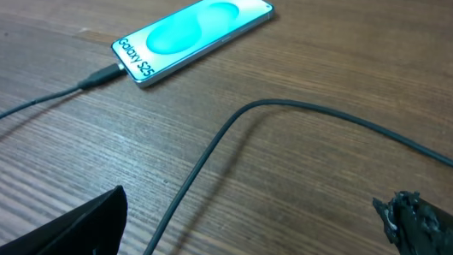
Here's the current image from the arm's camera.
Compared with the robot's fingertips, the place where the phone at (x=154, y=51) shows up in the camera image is higher.
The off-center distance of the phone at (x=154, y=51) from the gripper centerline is 9 cm left.
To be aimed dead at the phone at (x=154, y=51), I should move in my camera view up.
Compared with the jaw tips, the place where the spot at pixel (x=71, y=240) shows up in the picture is lower.
